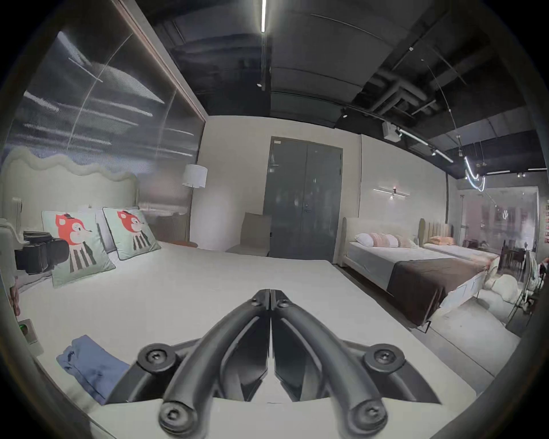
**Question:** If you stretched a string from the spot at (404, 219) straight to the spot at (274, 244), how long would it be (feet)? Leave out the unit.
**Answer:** 10

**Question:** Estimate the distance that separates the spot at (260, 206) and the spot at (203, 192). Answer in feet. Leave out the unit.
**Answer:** 4

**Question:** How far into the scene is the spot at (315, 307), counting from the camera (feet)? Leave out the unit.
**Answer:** 2

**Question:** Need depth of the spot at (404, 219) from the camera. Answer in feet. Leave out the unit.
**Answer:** 10

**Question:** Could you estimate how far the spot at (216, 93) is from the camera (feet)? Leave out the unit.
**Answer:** 9

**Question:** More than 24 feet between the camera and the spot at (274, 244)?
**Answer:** No.

